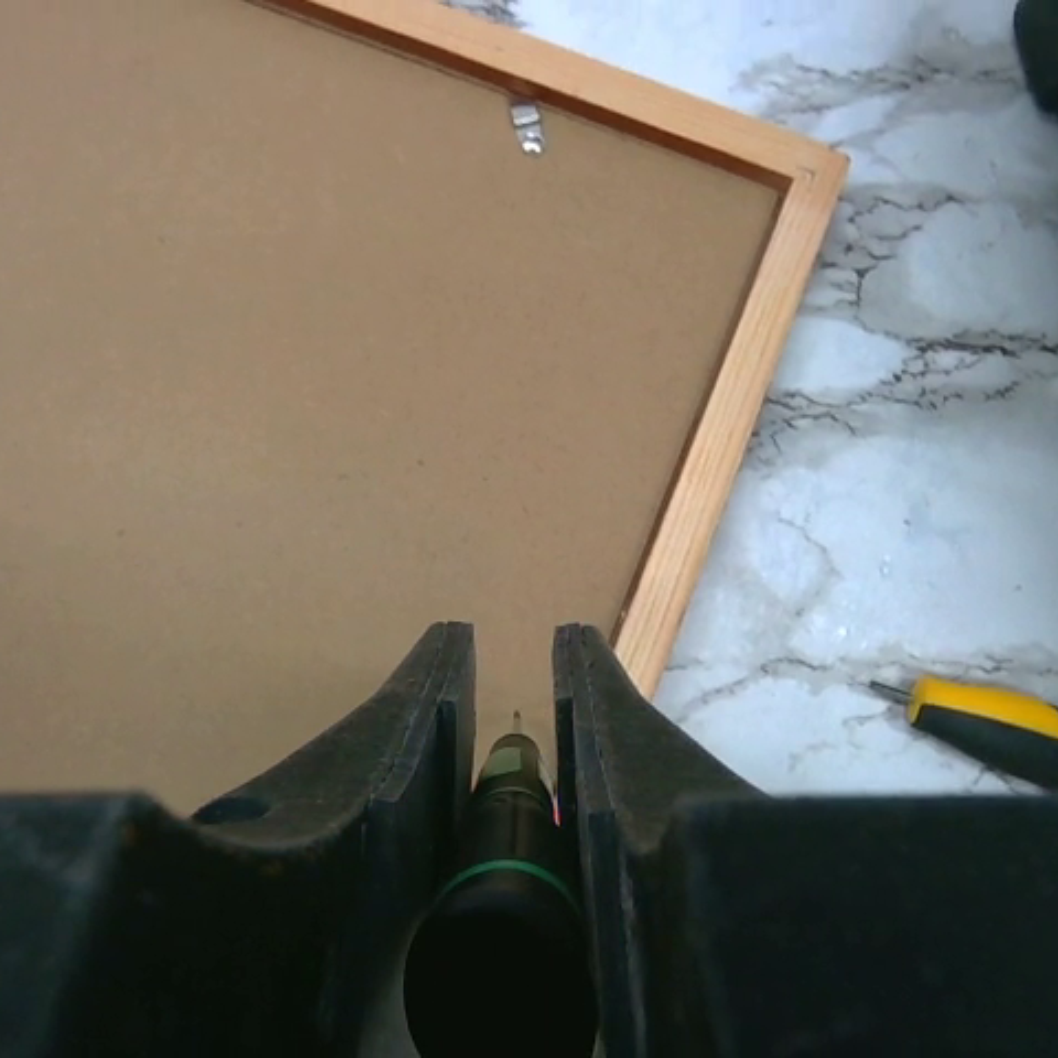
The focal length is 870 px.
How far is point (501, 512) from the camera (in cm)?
24.2
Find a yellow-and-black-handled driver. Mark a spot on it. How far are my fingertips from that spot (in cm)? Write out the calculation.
Where the fingertips would meet: pixel (519, 648), depth ~ 14.9 cm
Yellow-and-black-handled driver: pixel (1012, 732), depth ~ 22.9 cm
Forward = object depth - fingertip depth = 22.9 - 14.9 = 8.0 cm
Right of the fingertips ~ 12.8 cm
Down from the fingertips ~ 3.3 cm
Total distance = sqrt(forward**2 + right**2 + down**2) = sqrt(8.0**2 + 12.8**2 + 3.3**2) = 15.5 cm
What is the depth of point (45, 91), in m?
0.263
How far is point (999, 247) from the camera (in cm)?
26.8
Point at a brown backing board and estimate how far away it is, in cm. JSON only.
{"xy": [252, 373], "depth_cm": 24.9}
